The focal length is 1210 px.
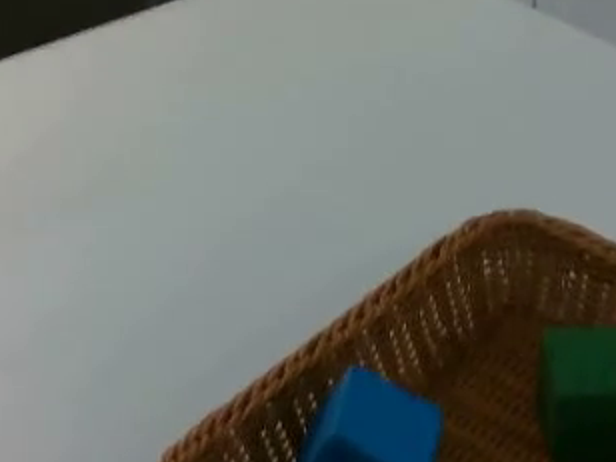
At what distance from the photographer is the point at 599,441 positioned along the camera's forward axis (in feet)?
1.92

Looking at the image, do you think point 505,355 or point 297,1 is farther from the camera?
point 297,1

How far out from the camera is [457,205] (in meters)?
0.80

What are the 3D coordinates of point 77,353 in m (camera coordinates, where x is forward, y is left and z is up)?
(0.694, 0.132, -0.070)

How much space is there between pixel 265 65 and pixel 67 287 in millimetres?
300

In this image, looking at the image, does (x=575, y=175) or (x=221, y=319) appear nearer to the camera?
(x=221, y=319)

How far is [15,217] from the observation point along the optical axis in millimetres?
807

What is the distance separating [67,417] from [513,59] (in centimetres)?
48.8

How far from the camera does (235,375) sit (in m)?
0.68

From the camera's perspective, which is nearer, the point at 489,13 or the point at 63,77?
the point at 63,77

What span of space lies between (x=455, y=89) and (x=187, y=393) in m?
0.38

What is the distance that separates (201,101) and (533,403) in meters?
0.40

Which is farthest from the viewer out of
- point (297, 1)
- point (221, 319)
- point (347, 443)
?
point (297, 1)

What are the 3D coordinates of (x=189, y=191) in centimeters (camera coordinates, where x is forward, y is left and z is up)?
(82.8, 8.1, 2.7)

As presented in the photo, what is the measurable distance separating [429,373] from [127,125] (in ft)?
1.16

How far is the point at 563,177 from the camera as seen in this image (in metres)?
0.83

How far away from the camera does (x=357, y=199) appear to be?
81.3 centimetres

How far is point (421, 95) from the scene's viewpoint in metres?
0.92

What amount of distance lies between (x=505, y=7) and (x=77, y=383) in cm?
54.0

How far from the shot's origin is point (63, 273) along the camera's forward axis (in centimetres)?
75.6

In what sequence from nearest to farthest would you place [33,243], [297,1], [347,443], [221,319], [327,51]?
[347,443], [221,319], [33,243], [327,51], [297,1]

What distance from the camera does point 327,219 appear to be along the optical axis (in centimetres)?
79.5

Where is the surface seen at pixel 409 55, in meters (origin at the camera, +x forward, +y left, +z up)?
(0.977, -0.080, 0.139)
